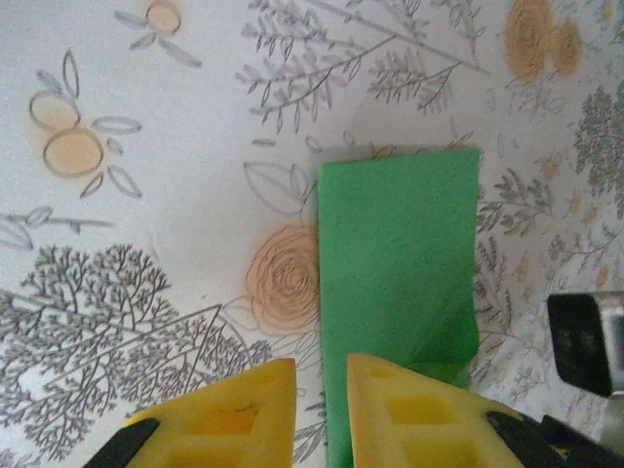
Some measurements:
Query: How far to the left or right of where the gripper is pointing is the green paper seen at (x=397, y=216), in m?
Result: Right: 0.032 m.
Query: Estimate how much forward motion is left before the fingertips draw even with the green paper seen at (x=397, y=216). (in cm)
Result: About 7.6 cm.
